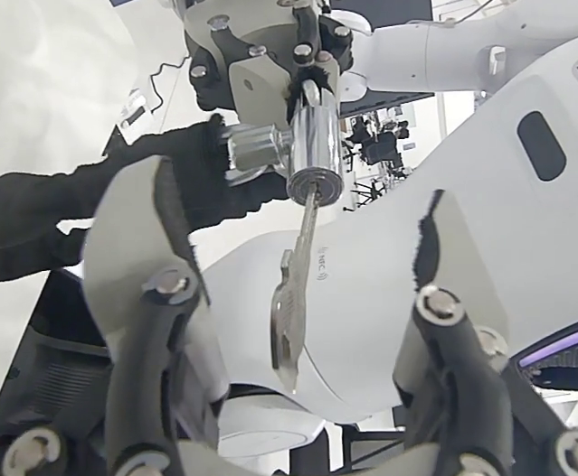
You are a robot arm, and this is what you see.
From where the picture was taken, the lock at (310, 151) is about 6 inches away.
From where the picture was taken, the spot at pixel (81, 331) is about 32 inches away.
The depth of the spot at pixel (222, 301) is 20 inches.
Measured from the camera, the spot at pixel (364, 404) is 17 inches away.
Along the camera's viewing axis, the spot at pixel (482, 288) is 4 inches out.
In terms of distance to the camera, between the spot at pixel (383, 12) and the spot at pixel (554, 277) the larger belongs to the spot at pixel (383, 12).
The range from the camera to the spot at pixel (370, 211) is 18 inches.
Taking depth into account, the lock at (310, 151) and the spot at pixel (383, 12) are 157 inches apart.
